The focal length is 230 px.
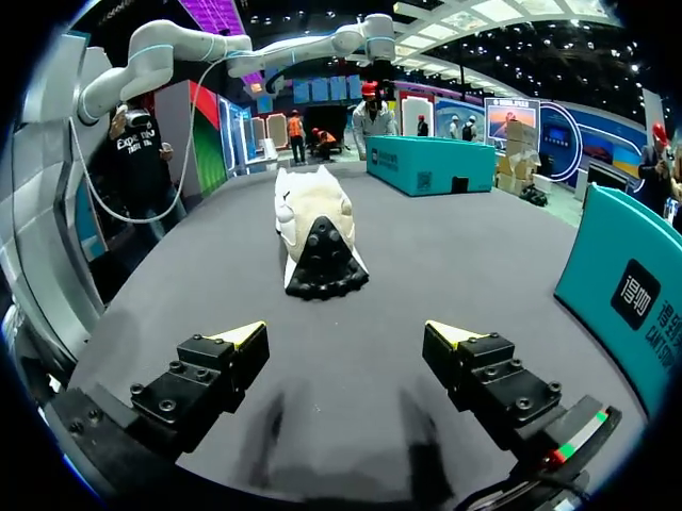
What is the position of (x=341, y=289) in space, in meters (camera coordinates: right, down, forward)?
(-0.005, 0.045, 0.229)

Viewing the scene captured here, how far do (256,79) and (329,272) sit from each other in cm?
720.4

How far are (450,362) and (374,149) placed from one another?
73.7 cm

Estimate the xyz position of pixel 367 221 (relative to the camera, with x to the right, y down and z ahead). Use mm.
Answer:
(38, -42, 403)

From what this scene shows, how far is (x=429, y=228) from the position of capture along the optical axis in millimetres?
368

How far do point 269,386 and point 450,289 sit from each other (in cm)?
20.4

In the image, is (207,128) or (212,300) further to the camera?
(207,128)

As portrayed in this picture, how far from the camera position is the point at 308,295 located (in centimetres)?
22.7

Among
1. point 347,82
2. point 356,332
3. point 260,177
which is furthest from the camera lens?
point 347,82

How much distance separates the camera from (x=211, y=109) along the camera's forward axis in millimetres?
4079

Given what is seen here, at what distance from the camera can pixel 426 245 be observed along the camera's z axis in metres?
0.316

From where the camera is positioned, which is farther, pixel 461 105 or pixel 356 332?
pixel 461 105

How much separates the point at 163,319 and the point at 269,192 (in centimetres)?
52.0

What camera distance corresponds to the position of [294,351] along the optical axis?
170 mm

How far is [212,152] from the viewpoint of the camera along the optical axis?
4553mm

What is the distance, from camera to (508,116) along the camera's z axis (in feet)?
13.494

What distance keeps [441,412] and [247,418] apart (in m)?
0.133

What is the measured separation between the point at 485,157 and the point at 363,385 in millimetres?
641

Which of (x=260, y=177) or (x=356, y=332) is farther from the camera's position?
(x=260, y=177)

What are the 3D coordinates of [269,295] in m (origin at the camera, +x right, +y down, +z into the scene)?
(-0.085, 0.055, 0.235)

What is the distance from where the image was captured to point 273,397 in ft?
0.426

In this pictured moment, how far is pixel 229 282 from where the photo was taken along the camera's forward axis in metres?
0.256

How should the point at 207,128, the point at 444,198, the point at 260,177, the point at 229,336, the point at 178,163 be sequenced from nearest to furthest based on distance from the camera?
the point at 229,336 → the point at 444,198 → the point at 260,177 → the point at 178,163 → the point at 207,128
